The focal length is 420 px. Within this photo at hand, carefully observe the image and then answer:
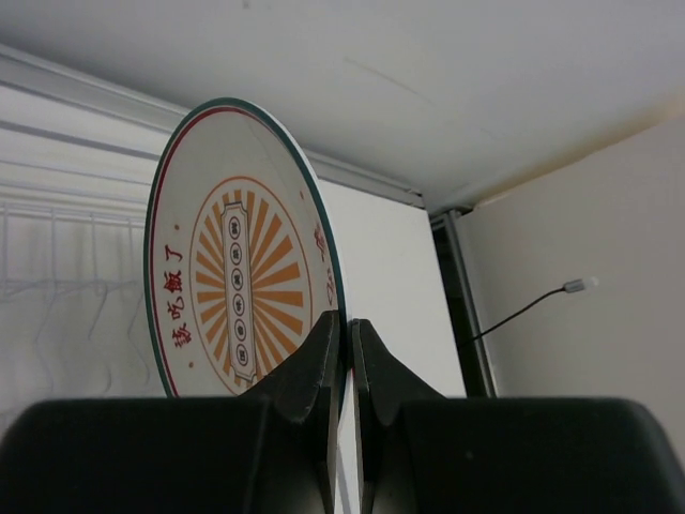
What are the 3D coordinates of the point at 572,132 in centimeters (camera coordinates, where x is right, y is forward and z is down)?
(39.4, 74.1, -23.1)

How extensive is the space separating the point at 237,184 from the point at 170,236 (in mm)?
75

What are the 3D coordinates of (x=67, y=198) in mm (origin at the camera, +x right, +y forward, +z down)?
(-255, 377, -58)

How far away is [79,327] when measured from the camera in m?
0.35

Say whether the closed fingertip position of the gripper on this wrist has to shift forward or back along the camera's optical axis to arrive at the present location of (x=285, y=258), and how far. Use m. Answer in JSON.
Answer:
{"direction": "forward", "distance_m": 0.032}

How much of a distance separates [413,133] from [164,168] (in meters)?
0.50

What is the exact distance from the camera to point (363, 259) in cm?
63.0

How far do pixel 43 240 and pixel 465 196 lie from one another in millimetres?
797

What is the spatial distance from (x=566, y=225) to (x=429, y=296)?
1.099ft

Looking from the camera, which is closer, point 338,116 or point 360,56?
point 360,56

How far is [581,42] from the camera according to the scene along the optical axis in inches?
20.75

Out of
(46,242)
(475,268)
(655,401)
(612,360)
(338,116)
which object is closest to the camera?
(46,242)

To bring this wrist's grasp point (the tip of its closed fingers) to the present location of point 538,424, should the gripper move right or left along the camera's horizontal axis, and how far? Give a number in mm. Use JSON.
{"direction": "right", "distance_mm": 18}

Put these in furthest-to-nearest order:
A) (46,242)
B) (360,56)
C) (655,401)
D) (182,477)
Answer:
1. (655,401)
2. (360,56)
3. (46,242)
4. (182,477)

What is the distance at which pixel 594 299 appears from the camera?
774 millimetres

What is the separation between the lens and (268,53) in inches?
18.35

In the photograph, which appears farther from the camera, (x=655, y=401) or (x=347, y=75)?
(x=655, y=401)

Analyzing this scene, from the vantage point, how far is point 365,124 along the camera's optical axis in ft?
2.06

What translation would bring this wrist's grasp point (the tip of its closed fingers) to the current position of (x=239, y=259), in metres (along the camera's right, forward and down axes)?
(-0.051, 0.054, -0.023)

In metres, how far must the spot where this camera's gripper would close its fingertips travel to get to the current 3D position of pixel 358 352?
0.04

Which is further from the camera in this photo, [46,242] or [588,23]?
[588,23]

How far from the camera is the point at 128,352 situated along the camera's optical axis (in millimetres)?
371

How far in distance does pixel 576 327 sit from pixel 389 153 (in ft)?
1.58

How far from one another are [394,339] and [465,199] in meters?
0.47

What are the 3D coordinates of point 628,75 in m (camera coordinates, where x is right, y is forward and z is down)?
(0.406, 0.607, -0.272)

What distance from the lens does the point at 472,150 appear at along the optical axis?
0.75 meters

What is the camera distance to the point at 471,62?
533 millimetres
